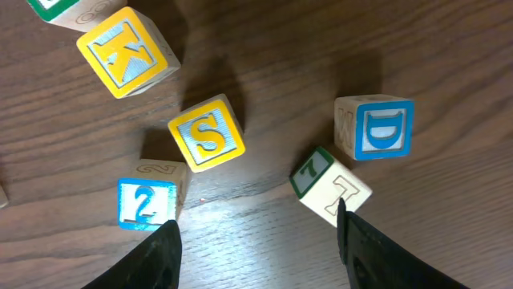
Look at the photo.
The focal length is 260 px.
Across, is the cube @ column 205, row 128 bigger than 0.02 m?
yes
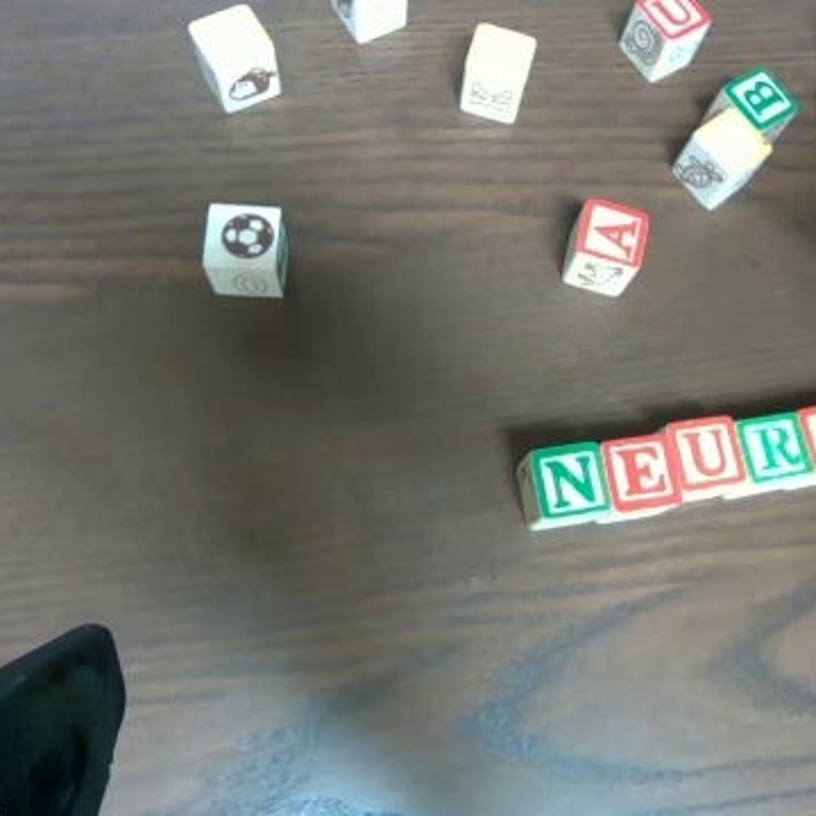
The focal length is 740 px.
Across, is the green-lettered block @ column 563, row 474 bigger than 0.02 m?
yes
